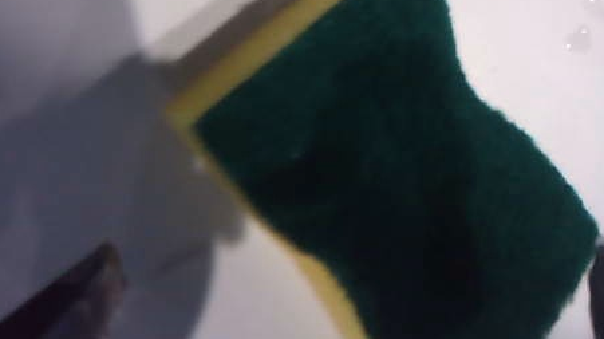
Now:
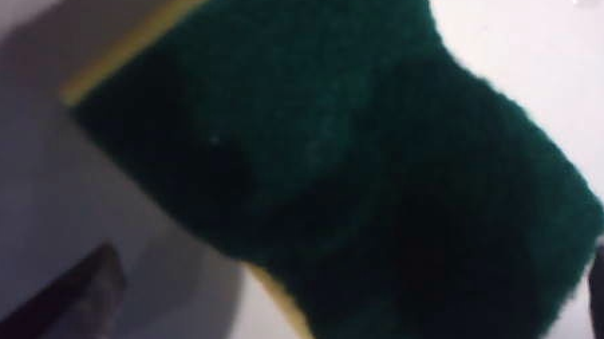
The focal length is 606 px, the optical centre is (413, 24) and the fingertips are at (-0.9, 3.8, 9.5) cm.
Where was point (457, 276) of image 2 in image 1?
[477, 277]
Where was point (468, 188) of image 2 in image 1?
[486, 202]
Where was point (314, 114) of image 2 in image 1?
[367, 136]
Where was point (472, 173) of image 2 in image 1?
[490, 189]
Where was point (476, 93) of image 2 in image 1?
[492, 122]
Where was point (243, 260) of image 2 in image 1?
[311, 255]
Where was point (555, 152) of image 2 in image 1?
[556, 175]
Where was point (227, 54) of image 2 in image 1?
[306, 83]
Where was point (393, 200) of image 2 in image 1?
[427, 209]
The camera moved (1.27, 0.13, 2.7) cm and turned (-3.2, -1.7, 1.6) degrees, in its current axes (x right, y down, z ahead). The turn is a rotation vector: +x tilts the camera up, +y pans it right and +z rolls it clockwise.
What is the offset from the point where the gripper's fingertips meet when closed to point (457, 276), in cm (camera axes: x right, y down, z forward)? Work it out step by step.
Same point in image 1: (477, 277)
Lens distortion: small
Without the rotation = (477, 277) rotated by (3.2, 1.7, -1.6) degrees = (500, 237)
Disparity in x = 500 − 457 = 43 px
Pixels from centre = 500 − 413 = 87 px
Depth = (focal length × move right − pixels from centre × move ahead) ÷ disparity = (606 × 1.27 − 87 × 2.7) ÷ 43 = (769.62 − 234.9) ÷ 43 = 534.72 ÷ 43 = 12.4 cm
Right of the camera = (x − centre x) × depth ÷ focal length = (457 − 413) × 12.4 ÷ 606 = 0.9 cm
Down from the camera = (y − centre y) × depth ÷ focal length = (276 − 24) × 12.4 ÷ 606 = 5.2 cm
From the fingertips = (right, down, depth) − fingertips = (0.9, 5.2, 12.4) − (-0.9, 3.8, 9.5) = (1.8, 1.4, 2.9) cm
Would the fingertips close on that exact spot? no
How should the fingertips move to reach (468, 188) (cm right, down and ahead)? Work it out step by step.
Same point in image 1: (486, 202)
Lens distortion: small
Without the rotation = (486, 202) rotated by (3.2, 1.7, -1.6) degrees = (508, 164)
Disparity in x = 508 − 468 = 40 px
Pixels from centre = 508 − 413 = 95 px
Depth = (focal length × move right − pixels from centre × move ahead) ÷ disparity = (606 × 1.27 − 95 × 2.7) ÷ 40 = (769.62 − 256.5) ÷ 40 = 513.12 ÷ 40 = 12.8 cm
Right of the camera = (x − centre x) × depth ÷ focal length = (468 − 413) × 12.8 ÷ 606 = 1.2 cm
Down from the camera = (y − centre y) × depth ÷ focal length = (188 − 24) × 12.8 ÷ 606 = 3.5 cm
From the fingertips = (right, down, depth) − fingertips = (1.2, 3.5, 12.8) − (-0.9, 3.8, 9.5) = (2.1, -0.3, 3.3) cm
Would the fingertips close on that exact spot? no
